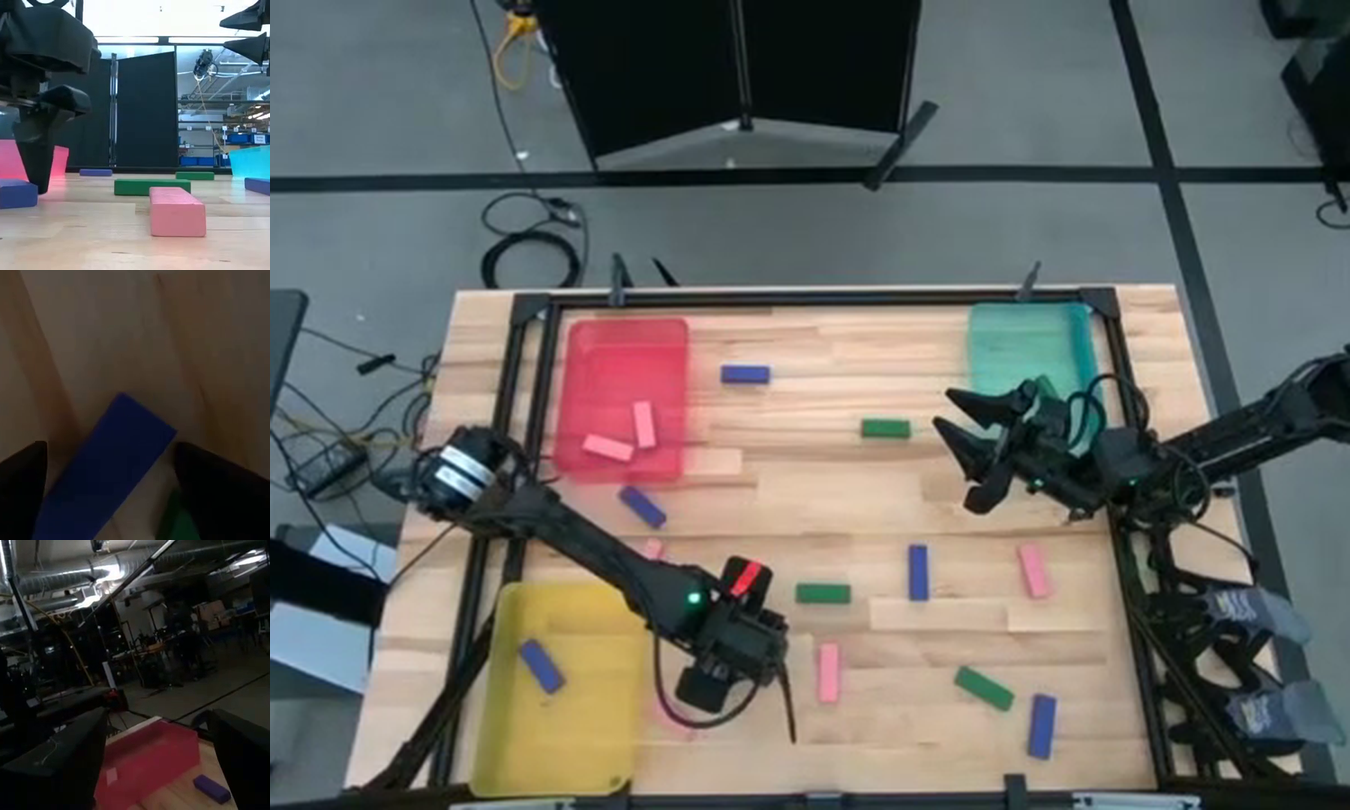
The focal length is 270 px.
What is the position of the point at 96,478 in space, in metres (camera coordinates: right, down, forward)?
(-0.014, 0.027, 0.094)

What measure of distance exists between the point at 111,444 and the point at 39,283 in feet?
0.219

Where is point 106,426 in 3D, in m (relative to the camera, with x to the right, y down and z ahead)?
(-0.010, 0.008, 0.092)

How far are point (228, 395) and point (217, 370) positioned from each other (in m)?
0.011

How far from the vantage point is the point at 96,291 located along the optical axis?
0.326ft

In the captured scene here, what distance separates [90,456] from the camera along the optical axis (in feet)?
0.304

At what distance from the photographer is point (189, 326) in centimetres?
10.4

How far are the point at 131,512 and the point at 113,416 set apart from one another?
45 mm

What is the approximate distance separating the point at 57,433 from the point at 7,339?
4.3 centimetres

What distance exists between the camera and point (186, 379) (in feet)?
0.351

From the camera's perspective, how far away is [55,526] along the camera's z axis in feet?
0.310

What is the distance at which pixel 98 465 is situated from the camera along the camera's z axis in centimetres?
9.3

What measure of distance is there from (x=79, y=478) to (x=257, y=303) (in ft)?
0.298

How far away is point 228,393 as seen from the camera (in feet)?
0.358

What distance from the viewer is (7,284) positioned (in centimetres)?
9.6

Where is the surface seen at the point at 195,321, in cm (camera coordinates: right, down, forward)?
(2.2, -3.1, 10.4)

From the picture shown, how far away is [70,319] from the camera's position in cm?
10.0

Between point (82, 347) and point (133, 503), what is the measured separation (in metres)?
0.067
